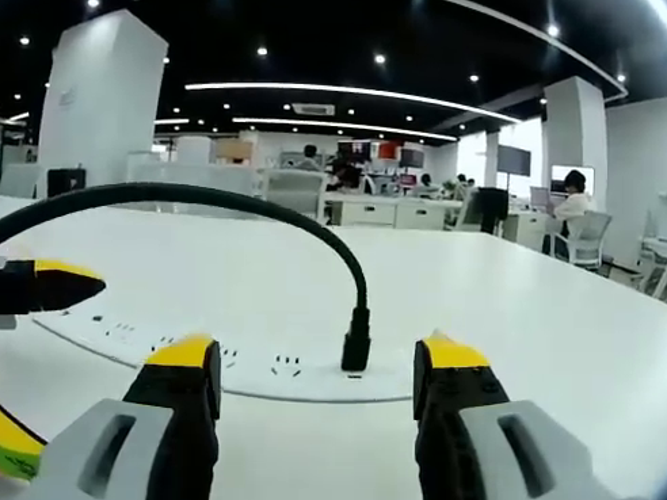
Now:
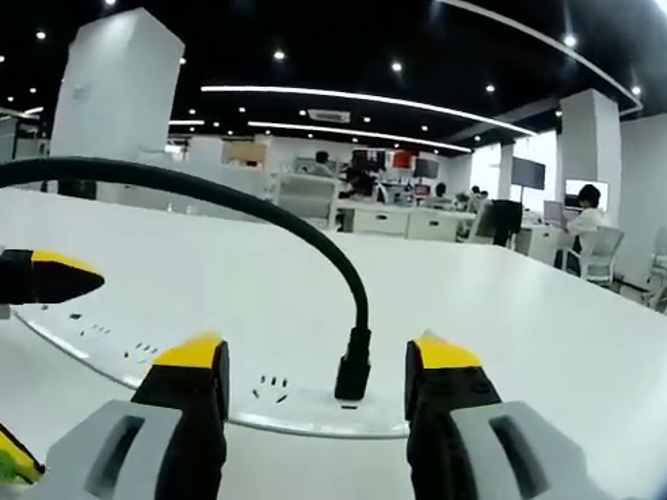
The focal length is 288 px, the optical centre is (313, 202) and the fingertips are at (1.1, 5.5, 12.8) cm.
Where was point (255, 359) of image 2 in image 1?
[268, 342]
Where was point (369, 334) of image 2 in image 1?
[368, 312]
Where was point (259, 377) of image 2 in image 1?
[275, 357]
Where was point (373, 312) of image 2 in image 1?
[370, 296]
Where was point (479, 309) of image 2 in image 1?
[469, 293]
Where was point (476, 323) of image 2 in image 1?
[467, 305]
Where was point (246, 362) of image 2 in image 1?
[260, 345]
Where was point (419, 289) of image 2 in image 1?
[412, 275]
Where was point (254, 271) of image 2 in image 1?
[256, 266]
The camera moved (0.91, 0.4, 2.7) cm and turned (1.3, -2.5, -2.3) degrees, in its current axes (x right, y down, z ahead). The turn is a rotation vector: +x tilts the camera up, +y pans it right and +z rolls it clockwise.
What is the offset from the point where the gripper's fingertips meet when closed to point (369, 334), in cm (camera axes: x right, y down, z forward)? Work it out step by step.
Same point in image 1: (368, 312)
Lens distortion: too large to triangulate
Depth ≈ 13.1 cm
Right of the camera ≈ 2.8 cm
Down from the camera ≈ 6.6 cm
From the fingertips = (right, down, depth) - fingertips = (2.8, 6.6, 13.1) - (1.1, 5.5, 12.8) = (1.7, 1.1, 0.3) cm
Would the fingertips close on that exact spot? maybe
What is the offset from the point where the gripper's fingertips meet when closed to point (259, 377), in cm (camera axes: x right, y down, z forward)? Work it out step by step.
Same point in image 1: (275, 357)
Lens distortion: too large to triangulate
Depth ≈ 15.0 cm
Right of the camera ≈ -3.3 cm
Down from the camera ≈ 10.7 cm
From the fingertips = (right, down, depth) - fingertips = (-3.3, 10.7, 15.0) - (1.1, 5.5, 12.8) = (-4.4, 5.2, 2.2) cm
Would the fingertips close on that exact spot? no
